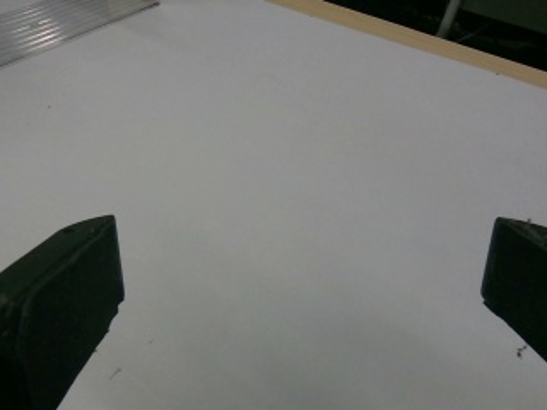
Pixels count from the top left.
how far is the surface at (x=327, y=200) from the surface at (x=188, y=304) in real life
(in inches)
Roughly 4.2 inches.
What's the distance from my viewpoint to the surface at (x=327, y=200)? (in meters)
Roughly 0.238 meters.
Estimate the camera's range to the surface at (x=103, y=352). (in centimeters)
Roughly 17.0 centimeters.
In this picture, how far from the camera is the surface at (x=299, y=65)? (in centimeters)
Roughly 34.2 centimeters.
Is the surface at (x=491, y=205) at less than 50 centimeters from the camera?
Yes.
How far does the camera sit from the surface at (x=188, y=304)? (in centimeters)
Roughly 18.8 centimeters.
